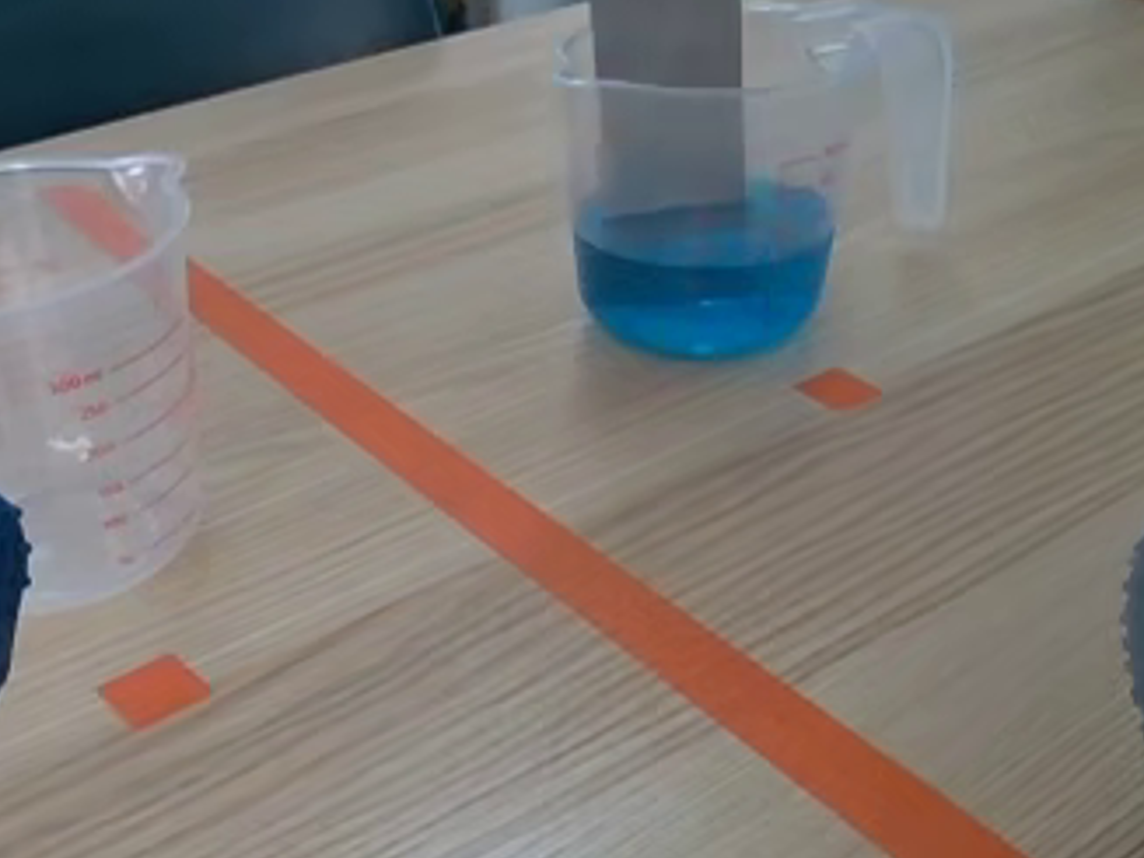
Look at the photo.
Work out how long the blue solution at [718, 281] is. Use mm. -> Roughly 74 mm.
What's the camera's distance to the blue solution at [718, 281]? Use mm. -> 397 mm from the camera.
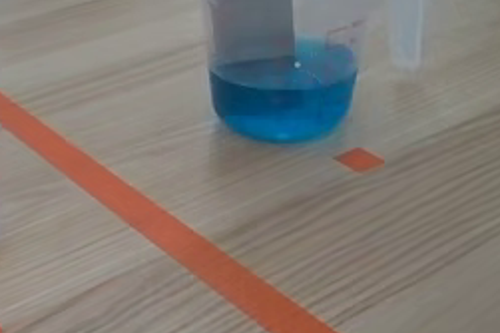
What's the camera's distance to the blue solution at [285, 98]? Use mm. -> 397 mm from the camera.
